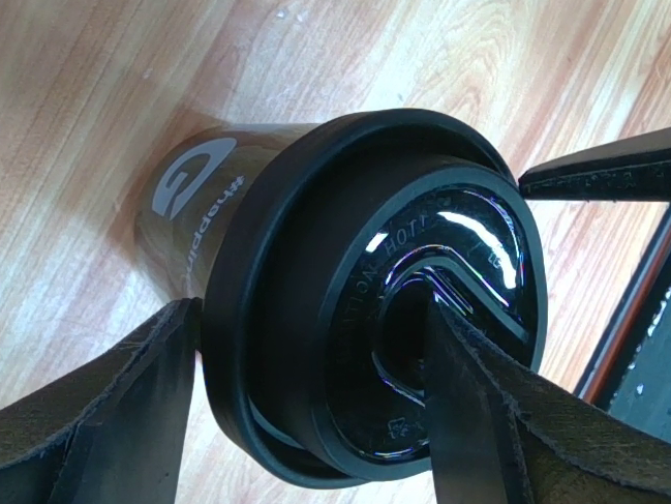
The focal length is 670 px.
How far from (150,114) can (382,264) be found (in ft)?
0.366

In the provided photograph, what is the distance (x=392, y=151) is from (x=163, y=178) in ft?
0.285

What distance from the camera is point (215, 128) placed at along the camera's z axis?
0.209m

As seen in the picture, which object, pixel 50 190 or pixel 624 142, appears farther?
pixel 50 190

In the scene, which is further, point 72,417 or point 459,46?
point 459,46

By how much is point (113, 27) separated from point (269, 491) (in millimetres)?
184

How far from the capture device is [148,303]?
0.221m

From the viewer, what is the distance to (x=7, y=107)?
0.597ft

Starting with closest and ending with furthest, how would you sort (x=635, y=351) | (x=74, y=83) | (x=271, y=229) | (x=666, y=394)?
(x=271, y=229)
(x=74, y=83)
(x=635, y=351)
(x=666, y=394)

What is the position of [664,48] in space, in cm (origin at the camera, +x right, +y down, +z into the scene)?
(16.6, -10.3, 34.2)

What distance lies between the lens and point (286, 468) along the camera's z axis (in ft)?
0.438

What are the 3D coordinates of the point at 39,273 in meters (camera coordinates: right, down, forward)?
(-0.089, 0.007, 0.198)

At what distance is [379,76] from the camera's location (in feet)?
0.816

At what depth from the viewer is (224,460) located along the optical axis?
25.4 cm

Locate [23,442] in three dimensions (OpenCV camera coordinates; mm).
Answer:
(-35, 21, 73)

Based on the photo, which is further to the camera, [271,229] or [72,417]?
[271,229]

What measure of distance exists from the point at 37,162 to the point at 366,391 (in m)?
0.121

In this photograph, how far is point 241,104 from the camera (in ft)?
0.725

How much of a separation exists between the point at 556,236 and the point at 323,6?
0.560ft

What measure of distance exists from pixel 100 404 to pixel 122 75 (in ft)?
0.446

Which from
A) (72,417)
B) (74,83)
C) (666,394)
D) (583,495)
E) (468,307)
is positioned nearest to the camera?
(583,495)

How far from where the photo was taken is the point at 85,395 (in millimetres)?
90

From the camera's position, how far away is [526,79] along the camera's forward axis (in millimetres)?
293
